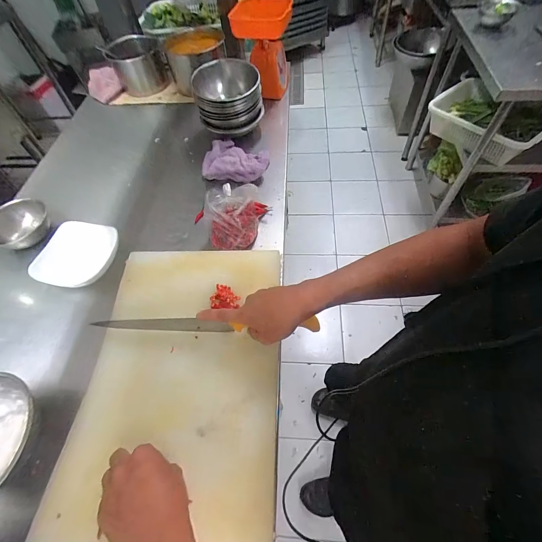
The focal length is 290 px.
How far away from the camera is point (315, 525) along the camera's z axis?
1031 millimetres

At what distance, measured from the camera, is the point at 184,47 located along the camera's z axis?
3.258 feet

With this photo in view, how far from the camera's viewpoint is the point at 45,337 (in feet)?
1.77

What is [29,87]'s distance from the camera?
1.93 m

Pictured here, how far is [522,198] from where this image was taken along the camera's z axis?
131.3cm

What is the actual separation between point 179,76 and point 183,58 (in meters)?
0.08

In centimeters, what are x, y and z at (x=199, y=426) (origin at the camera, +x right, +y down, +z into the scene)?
(-10.3, 22.3, 41.0)

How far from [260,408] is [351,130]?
8.332 ft

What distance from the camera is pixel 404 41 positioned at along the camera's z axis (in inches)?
64.15

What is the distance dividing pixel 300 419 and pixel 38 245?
1.08 metres

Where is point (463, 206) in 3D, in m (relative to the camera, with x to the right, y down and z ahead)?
(0.972, -0.324, 1.448)

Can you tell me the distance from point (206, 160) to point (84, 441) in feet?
2.10

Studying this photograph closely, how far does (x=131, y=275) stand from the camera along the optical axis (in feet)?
1.75

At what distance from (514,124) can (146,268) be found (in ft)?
4.47

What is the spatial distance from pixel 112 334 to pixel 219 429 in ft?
0.88

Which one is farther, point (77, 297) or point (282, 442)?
point (282, 442)

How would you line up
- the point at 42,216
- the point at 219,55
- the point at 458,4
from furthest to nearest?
1. the point at 458,4
2. the point at 219,55
3. the point at 42,216

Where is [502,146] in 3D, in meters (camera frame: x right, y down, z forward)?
(0.922, -0.498, 1.143)

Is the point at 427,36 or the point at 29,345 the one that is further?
the point at 427,36

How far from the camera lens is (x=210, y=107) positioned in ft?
2.38

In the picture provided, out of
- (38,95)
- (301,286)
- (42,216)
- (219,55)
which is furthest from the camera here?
(38,95)

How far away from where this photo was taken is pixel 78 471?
1.300 ft

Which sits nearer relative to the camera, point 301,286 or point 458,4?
point 301,286
